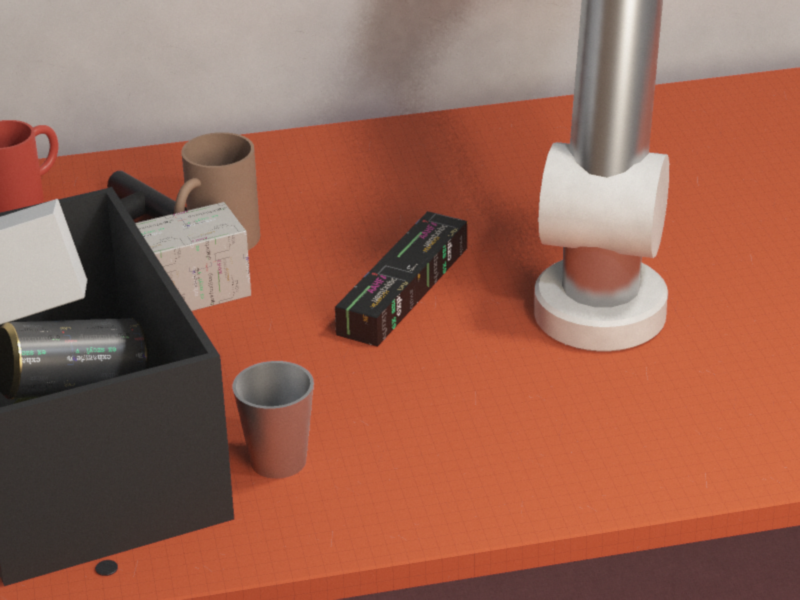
Question: Guess how far the cup seen at x=275, y=416 is from the lens. Measure in feet. Answer in JSON.
Answer: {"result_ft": 5.5}

Question: what is distance of the can seen at x=68, y=354 to the camera
Measure in feet. Answer in JSON.
Answer: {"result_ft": 5.5}

Question: How far is the coin seen at x=106, y=567 from where the picture was taken? Measure in feet. Answer in JSON.
Answer: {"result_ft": 5.4}

